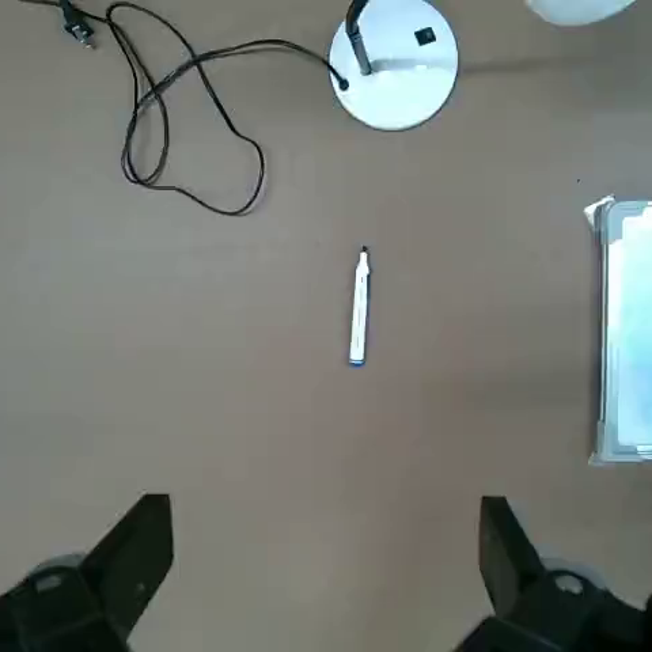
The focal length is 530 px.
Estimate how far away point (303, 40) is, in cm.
58.0
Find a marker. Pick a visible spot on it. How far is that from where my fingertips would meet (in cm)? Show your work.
Where the fingertips would meet: at (328, 504), depth ≈ 15.6 cm
Marker: at (359, 307), depth ≈ 60.5 cm
Ahead = object depth - fingertip depth = 60.5 - 15.6 = 44.9 cm
Right of the fingertips ≈ 1.1 cm
Down from the fingertips ≈ -8.0 cm
Distance = √(ahead² + right² + down²) = √(44.9² + 1.1² + (-8.0)²) = 45.6 cm
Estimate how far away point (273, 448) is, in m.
0.634
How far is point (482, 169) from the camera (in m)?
0.588
